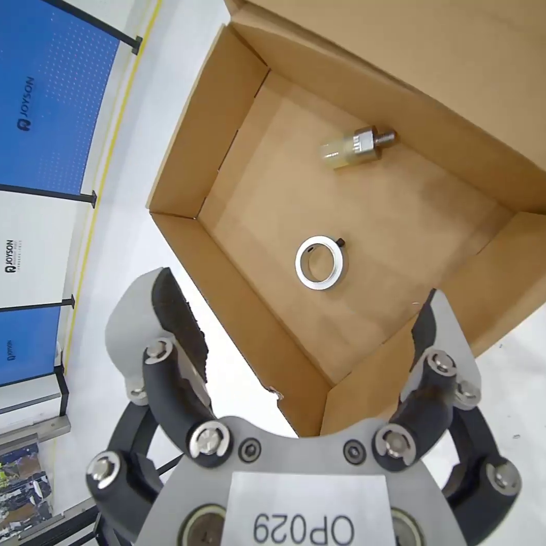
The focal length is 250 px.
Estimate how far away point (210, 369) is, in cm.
32.6
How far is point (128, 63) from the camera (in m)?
1.69
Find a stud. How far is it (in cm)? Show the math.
Position in the image: (352, 148)
Opposite edges: (321, 156), (397, 137)
Size in the image = sqrt((397 - 321)^2 + (156 - 137)^2) = 78 px
Physical size: about 6.4 cm
Depth = focal length * physical size / size in the image = 250 * 6.4 / 78 = 20.5 cm
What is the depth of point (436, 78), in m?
0.12
